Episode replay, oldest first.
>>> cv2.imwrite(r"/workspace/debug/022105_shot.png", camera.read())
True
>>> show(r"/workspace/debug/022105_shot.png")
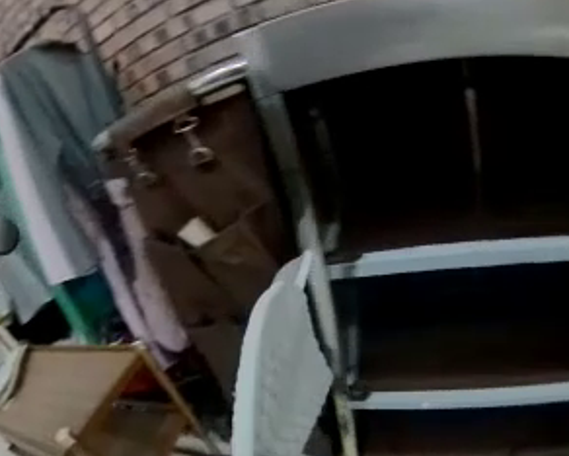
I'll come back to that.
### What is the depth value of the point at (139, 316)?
75.2 centimeters.

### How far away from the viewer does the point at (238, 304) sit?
45.5 centimeters.

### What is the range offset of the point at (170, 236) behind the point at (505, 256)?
10.6 centimeters.

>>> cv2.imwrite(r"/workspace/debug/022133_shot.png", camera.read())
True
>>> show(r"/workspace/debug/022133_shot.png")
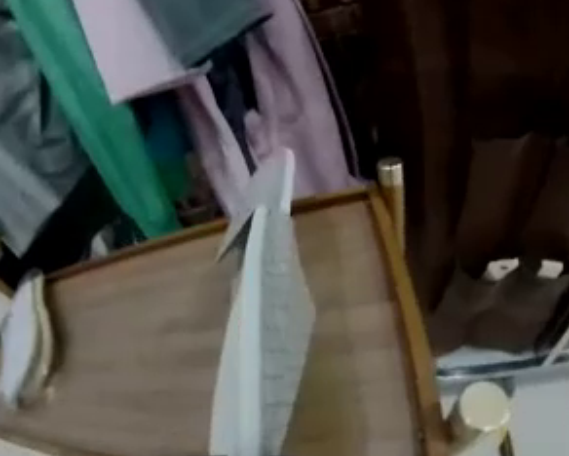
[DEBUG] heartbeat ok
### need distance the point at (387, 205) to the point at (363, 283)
10.0 centimeters.

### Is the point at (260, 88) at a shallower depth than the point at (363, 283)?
No.

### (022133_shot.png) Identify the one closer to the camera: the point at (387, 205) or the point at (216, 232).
The point at (387, 205).

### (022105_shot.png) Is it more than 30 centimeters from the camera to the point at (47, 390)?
Yes.

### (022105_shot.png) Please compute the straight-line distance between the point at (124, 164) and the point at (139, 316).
51.0 centimeters.

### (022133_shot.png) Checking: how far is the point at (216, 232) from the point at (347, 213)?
15.6 centimeters.

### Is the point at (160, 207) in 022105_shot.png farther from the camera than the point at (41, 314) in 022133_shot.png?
Yes.

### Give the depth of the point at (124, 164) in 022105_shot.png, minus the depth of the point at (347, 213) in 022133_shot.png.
10.9 centimeters.

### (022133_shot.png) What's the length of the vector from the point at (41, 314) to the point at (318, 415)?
39.6 centimeters.

